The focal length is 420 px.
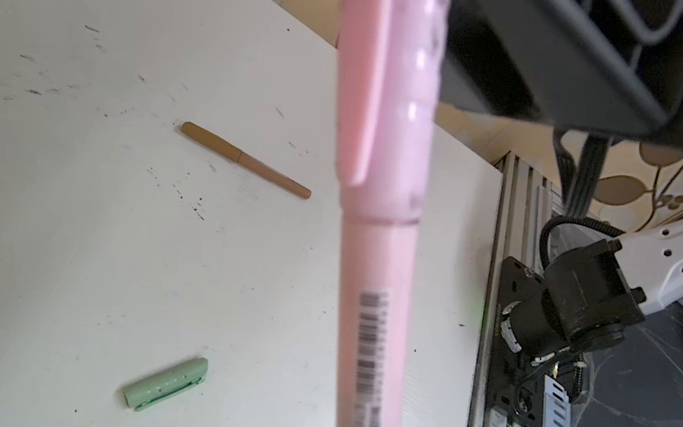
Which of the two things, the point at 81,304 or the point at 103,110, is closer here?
the point at 81,304

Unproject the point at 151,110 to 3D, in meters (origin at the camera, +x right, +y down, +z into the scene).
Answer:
(-0.183, -0.091, 0.432)

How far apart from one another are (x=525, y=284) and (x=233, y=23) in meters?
0.476

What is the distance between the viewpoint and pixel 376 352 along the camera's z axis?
0.217 feet

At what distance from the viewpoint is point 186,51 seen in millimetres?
494

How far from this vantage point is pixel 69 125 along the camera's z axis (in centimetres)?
38.7

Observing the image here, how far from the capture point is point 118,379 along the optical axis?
0.299 m

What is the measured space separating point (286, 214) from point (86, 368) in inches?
8.33

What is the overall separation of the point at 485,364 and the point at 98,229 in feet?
1.279

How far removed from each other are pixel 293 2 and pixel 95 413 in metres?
0.582

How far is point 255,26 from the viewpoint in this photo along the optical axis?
56.6 centimetres

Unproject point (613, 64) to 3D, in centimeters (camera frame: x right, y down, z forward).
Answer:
(4.0, -2.0, 6.2)

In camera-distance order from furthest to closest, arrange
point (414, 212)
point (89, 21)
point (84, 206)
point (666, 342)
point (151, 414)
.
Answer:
point (666, 342) > point (89, 21) > point (84, 206) > point (151, 414) > point (414, 212)

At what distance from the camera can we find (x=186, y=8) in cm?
52.9

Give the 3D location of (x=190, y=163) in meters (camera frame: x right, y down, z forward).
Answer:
(-0.143, -0.042, 0.419)

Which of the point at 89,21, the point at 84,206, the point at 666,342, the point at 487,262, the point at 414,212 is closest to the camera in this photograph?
the point at 414,212

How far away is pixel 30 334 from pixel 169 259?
0.343 ft

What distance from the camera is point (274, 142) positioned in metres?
0.479

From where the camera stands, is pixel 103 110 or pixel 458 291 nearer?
pixel 103 110

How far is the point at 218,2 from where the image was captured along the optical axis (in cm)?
56.0

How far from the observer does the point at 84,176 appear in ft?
1.211

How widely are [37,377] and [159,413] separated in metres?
0.079

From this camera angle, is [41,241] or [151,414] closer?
[151,414]
